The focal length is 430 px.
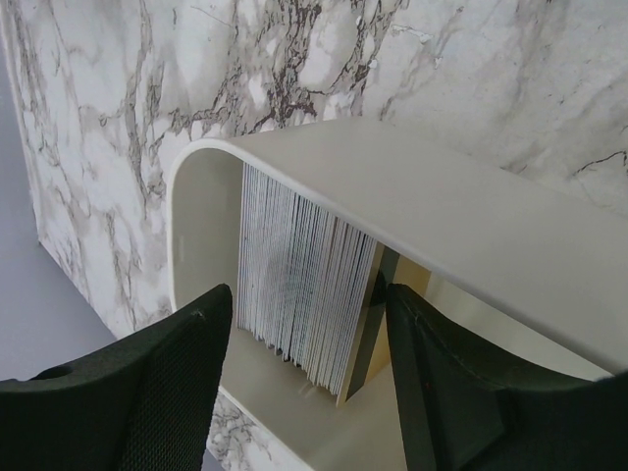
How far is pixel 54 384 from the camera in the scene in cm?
6.5

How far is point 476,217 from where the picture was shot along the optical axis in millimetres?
108

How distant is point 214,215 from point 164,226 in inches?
6.94

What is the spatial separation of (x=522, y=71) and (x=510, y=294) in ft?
0.29

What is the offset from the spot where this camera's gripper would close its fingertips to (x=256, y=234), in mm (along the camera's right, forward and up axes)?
(-19, 9, 21)

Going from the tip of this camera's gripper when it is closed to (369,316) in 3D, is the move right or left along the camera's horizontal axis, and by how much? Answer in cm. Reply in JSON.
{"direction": "right", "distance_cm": 2.1}

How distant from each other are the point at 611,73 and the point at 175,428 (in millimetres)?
150

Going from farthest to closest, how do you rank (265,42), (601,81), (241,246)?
(265,42) > (241,246) > (601,81)

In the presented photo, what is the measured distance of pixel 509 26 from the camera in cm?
13.4

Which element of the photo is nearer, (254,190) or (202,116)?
(254,190)

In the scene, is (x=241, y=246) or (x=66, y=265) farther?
(x=66, y=265)

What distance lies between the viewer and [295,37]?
18.9 cm

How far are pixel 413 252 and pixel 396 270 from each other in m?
0.06

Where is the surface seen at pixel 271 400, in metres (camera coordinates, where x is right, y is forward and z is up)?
(-0.017, 0.165, -0.064)

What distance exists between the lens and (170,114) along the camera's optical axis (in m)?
0.27

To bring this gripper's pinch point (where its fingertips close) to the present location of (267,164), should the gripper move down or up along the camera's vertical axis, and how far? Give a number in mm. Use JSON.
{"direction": "up", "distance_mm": 39}

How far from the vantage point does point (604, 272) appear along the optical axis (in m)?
0.10

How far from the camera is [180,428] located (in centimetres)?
9.5

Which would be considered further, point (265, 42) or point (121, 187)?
point (121, 187)

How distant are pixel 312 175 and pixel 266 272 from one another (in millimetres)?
61

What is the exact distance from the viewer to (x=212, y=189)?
15.3 centimetres

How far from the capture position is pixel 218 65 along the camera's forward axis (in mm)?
227

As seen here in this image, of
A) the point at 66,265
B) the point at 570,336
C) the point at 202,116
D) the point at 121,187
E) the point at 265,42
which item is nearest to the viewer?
the point at 570,336

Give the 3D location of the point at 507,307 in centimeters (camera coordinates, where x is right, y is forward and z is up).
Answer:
(3.7, 8.0, -1.4)

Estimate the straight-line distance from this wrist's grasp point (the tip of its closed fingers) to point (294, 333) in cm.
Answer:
2.3

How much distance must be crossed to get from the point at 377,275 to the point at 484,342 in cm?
4.7

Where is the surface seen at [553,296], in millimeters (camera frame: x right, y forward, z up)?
(48, 83, -12)
